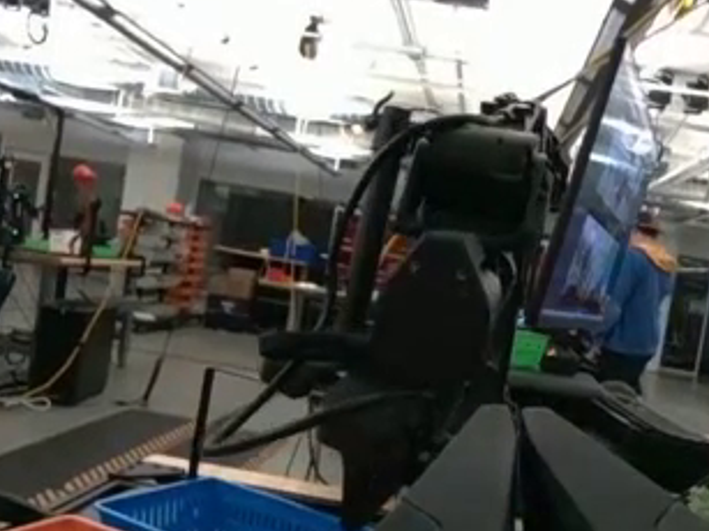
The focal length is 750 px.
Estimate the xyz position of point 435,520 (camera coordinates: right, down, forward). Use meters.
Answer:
(0.008, 0.024, 0.068)

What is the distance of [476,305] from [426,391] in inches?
2.00

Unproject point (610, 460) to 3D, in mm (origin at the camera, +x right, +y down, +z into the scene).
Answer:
(28, 22, 79)

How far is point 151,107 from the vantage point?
5397 millimetres

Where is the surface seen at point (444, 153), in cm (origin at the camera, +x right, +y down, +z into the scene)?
(5.2, -6.3, 42.5)

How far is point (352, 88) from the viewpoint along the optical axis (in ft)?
17.145

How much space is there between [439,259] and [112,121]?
214.17 inches

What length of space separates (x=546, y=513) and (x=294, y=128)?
5371 millimetres

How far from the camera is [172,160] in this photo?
5476 millimetres

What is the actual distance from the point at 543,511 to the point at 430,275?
0.287 meters

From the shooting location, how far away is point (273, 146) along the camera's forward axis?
5.422 m

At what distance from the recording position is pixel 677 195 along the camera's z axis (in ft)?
15.554

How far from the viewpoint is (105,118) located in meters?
5.444

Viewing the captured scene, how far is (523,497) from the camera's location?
89 millimetres

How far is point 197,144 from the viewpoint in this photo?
546.4cm

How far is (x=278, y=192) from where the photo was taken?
5.455 meters
